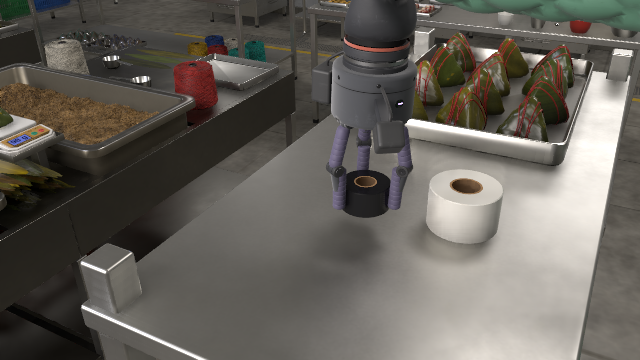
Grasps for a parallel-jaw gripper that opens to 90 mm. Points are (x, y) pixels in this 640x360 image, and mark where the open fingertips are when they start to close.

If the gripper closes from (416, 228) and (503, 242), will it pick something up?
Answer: No

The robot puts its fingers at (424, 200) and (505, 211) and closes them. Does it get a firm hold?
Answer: Yes

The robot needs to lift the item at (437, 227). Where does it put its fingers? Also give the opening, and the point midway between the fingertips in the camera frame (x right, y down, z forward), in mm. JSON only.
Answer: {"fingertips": [[423, 204], [505, 215]], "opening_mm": 90, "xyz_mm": [162, 34, 645]}

